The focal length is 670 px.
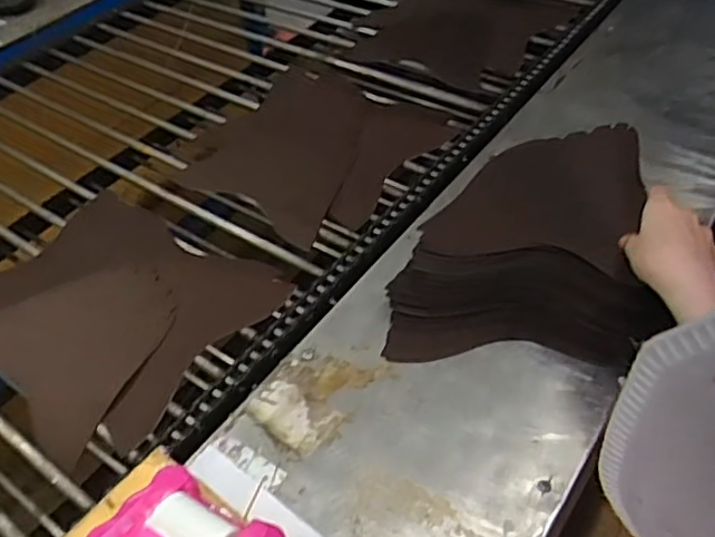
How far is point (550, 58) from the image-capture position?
1.08 metres

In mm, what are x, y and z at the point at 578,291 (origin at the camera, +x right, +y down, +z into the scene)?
(210, 22, 636)

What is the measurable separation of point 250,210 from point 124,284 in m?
0.20

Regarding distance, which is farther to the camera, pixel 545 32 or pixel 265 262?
pixel 545 32

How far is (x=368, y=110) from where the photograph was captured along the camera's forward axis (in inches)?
39.52

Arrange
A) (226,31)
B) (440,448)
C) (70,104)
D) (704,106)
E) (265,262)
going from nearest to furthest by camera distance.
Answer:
(440,448)
(265,262)
(704,106)
(70,104)
(226,31)

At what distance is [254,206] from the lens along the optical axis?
0.90 m

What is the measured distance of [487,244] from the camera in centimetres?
66.2

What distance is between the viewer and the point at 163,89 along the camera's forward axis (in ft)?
3.60

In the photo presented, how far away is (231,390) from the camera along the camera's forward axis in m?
0.68

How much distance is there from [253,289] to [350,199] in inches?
9.59

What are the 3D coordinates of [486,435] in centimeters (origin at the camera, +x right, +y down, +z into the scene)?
(11.8, 15.3, 61.5)

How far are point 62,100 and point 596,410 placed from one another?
937 millimetres

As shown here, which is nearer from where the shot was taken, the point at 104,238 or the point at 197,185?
the point at 104,238

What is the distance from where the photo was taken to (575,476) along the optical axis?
57.2cm

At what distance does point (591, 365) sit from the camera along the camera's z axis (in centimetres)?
65.0

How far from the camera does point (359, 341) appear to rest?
2.269ft

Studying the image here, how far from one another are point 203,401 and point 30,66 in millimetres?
808

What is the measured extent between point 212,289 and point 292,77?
0.49 metres

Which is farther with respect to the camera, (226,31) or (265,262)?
(226,31)

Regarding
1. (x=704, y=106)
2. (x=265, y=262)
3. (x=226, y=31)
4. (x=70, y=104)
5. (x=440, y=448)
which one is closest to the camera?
(x=440, y=448)

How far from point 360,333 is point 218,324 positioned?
178mm

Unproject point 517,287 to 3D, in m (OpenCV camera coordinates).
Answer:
(0.157, 0.019, 0.656)
